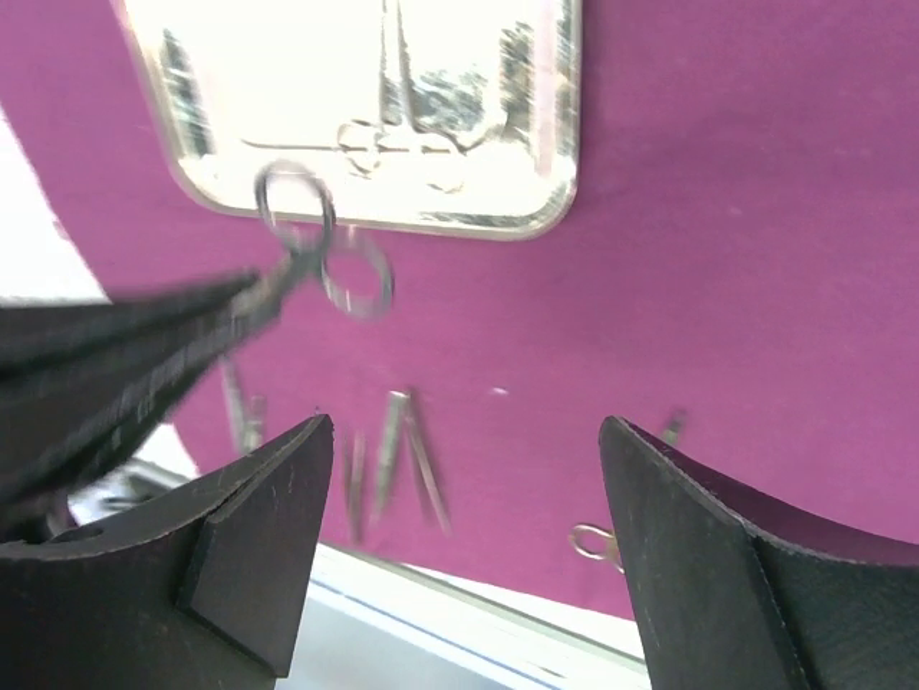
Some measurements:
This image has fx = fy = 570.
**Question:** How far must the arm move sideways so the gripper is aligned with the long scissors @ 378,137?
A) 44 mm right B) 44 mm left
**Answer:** B

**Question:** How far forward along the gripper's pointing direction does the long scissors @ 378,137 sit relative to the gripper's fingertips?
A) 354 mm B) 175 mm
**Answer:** B

